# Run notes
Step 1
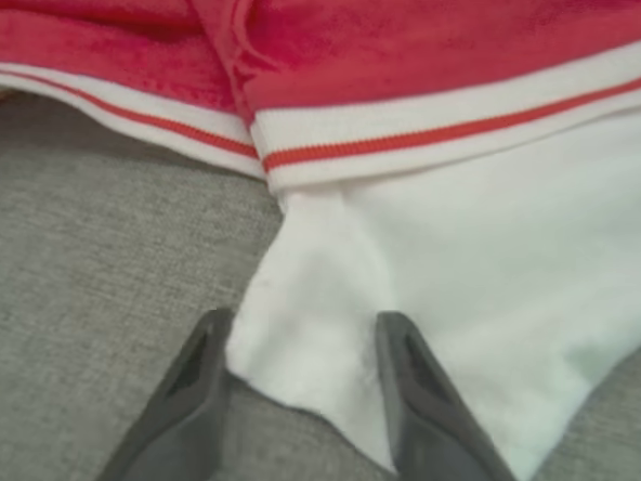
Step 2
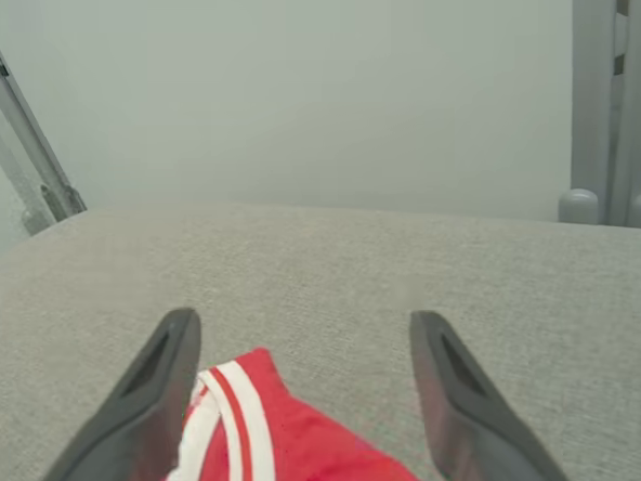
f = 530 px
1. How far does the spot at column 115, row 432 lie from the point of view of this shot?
3.1in.
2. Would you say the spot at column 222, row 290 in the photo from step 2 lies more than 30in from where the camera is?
Nope.
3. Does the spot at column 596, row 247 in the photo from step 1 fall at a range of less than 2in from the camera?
Nope.
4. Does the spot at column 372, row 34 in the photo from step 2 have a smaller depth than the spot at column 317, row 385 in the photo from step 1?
Nope.
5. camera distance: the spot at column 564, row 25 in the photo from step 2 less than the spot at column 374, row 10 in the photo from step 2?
Yep.
